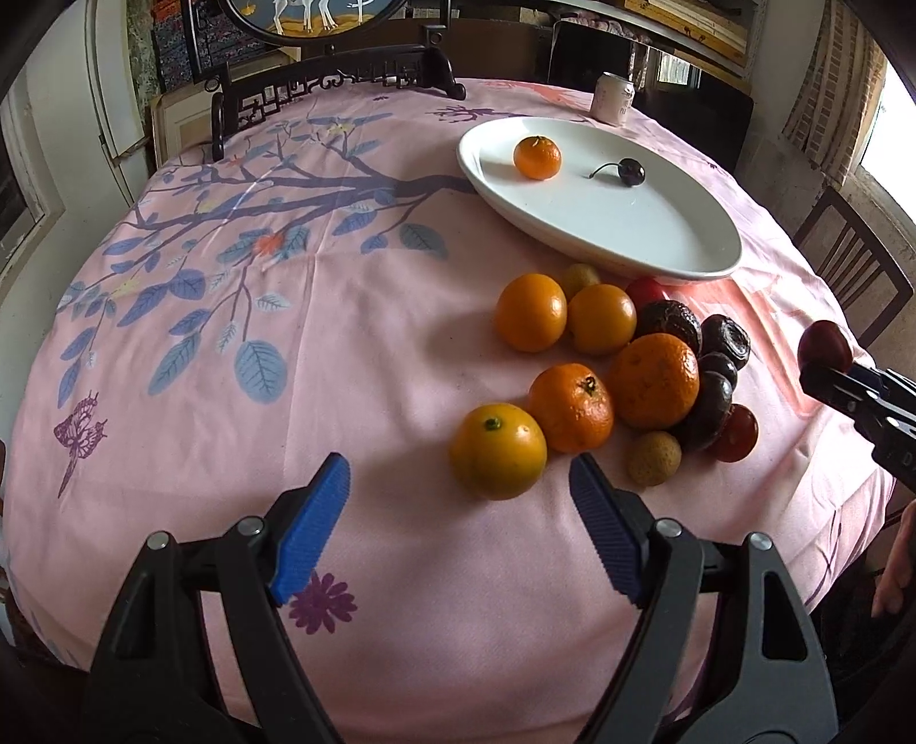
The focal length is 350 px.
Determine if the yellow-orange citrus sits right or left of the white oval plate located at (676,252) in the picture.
left

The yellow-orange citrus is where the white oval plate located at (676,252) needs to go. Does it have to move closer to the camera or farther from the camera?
closer

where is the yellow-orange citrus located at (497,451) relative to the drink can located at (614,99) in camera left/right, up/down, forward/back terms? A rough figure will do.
9 inches left, 18 inches down, 11 inches back

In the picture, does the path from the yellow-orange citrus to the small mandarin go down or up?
up

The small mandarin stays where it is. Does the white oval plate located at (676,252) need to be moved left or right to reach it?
left

